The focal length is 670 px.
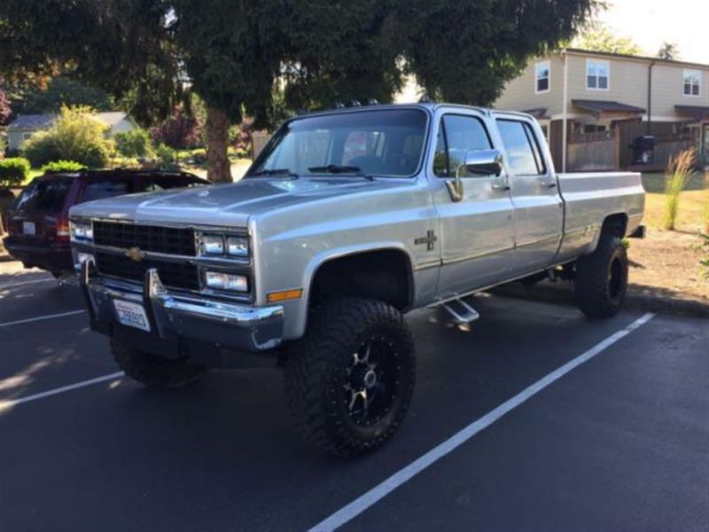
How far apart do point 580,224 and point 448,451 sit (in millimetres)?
3366

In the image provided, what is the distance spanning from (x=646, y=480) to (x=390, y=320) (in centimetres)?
167

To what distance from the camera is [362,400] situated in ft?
13.4

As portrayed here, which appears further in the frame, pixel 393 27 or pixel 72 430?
pixel 393 27

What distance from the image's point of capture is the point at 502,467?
12.6ft

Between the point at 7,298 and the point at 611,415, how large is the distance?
7760 millimetres

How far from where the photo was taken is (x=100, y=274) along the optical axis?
4.43 metres

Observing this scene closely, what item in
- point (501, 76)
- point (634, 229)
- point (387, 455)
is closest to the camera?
point (387, 455)

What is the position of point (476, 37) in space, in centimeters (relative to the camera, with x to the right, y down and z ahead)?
(158, -295, 870)

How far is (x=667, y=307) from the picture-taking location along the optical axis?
24.6ft

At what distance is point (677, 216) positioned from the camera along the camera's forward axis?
45.4 ft

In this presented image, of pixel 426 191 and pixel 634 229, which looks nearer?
pixel 426 191

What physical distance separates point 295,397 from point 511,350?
306cm

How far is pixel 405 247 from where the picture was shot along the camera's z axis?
427cm

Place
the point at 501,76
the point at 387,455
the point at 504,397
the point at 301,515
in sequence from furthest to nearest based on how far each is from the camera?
the point at 501,76 → the point at 504,397 → the point at 387,455 → the point at 301,515

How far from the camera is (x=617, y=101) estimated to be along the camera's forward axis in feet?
108

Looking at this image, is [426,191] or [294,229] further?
[426,191]

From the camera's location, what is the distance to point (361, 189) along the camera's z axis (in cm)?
414

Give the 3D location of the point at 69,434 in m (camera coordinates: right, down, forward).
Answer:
(-1.87, 1.11, 4.41)

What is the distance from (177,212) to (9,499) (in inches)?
69.4

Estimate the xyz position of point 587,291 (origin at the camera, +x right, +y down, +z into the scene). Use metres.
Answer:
(2.44, 0.27, 7.05)

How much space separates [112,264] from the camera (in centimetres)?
432

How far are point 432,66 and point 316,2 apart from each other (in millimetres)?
1856
